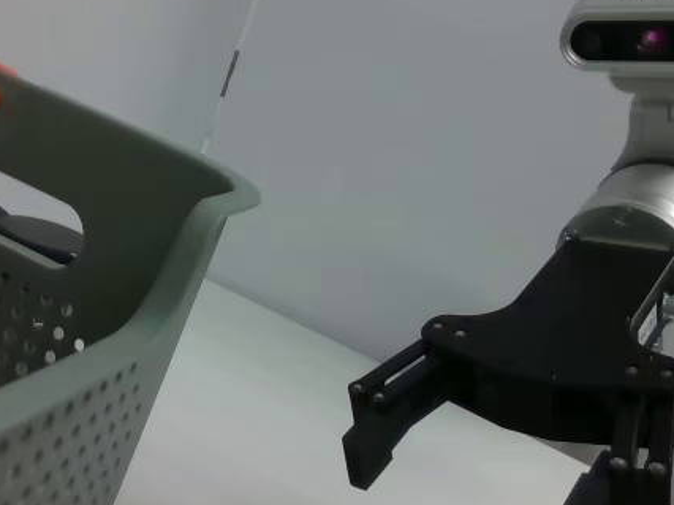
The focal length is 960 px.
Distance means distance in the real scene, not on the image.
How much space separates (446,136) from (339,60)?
0.111 meters

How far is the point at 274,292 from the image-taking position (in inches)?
33.99

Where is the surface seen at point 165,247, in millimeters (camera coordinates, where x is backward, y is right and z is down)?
(-342, -62, -2)

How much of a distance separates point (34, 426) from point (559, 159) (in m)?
0.633

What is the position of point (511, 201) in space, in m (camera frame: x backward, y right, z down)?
(-0.803, 0.142, -0.041)

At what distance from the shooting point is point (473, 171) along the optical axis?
80.6 cm

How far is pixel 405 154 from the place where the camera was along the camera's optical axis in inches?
32.16

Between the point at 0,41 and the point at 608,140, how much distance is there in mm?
468

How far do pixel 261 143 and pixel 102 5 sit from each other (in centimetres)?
24.2

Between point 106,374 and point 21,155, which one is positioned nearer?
point 106,374

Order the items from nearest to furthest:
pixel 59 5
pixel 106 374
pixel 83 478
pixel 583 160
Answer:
pixel 106 374 → pixel 83 478 → pixel 59 5 → pixel 583 160

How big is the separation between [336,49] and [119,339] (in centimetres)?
60.7

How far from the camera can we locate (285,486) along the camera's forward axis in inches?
21.52

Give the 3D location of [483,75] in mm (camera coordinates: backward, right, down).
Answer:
(-793, 117, -143)

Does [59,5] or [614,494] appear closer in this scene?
[614,494]

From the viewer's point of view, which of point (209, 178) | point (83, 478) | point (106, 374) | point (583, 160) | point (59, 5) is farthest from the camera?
point (583, 160)

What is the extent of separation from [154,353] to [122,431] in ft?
0.094

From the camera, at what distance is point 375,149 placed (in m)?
0.822

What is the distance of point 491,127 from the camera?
0.798m

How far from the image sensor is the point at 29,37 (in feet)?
1.871

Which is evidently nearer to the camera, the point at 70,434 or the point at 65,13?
the point at 70,434

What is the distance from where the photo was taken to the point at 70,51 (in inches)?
24.24

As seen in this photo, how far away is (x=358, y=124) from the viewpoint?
0.822 meters
